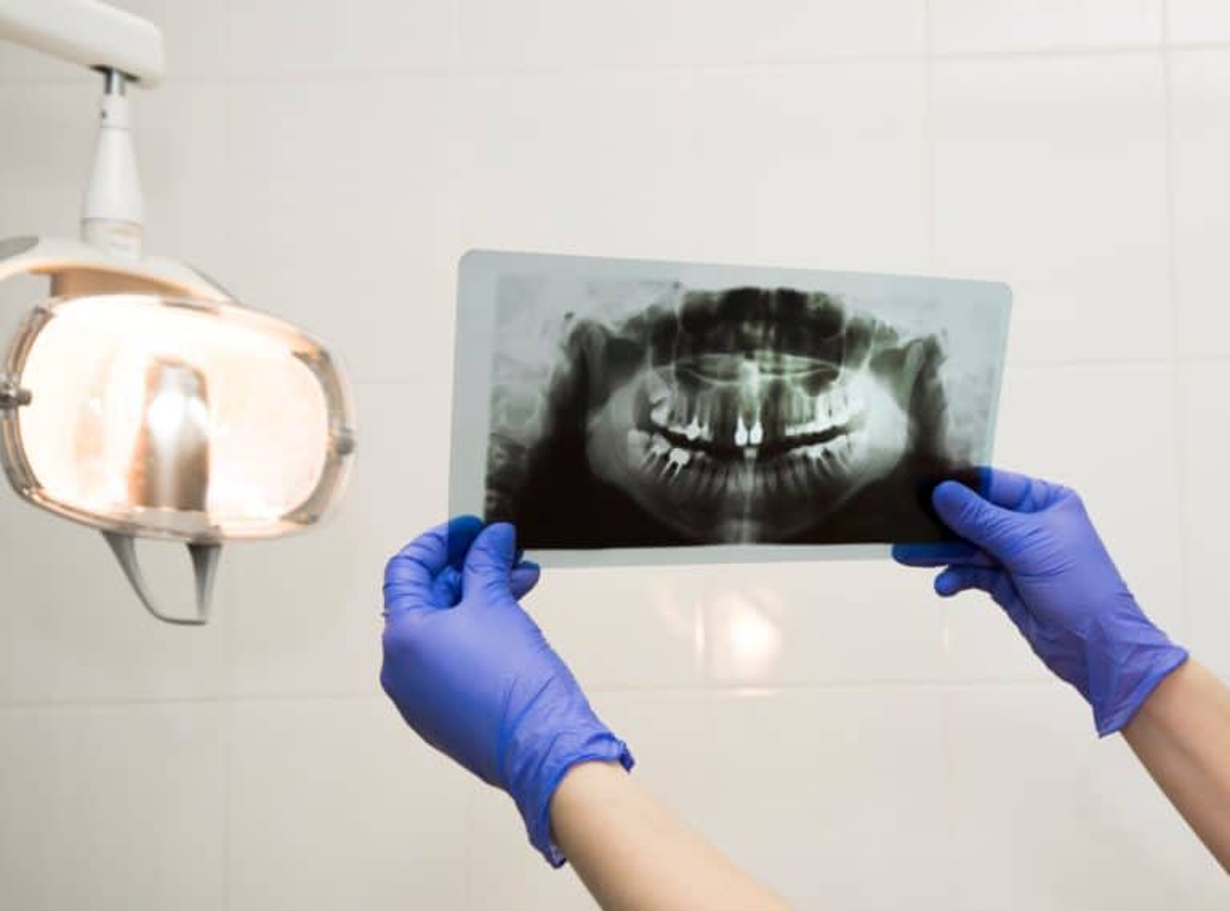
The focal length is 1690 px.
What is the distance between the camera and the blue latex glove seen at (486, 670)?
It's about 81.8 cm away.

What distance separates the blue latex glove seen at (486, 670) from the dental x-ray film seen at (715, 405)?
About 19.2 cm apart.

How far into the scene is the dental x-ray film seen at (715, 405), counting from the camera?
90.0 cm or so.

